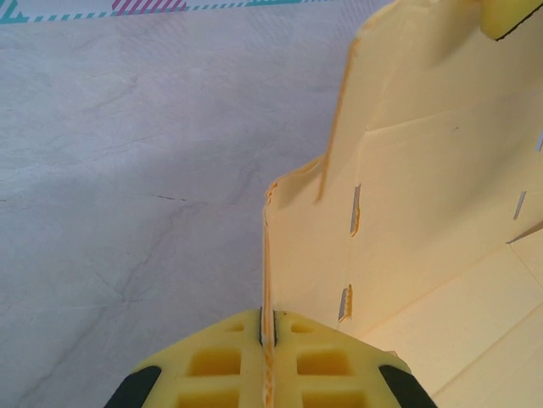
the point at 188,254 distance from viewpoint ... 0.187 m
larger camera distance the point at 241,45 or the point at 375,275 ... the point at 241,45
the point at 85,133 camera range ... 0.235 m
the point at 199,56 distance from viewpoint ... 0.323 m
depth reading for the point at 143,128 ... 0.247 m
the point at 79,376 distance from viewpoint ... 0.143 m
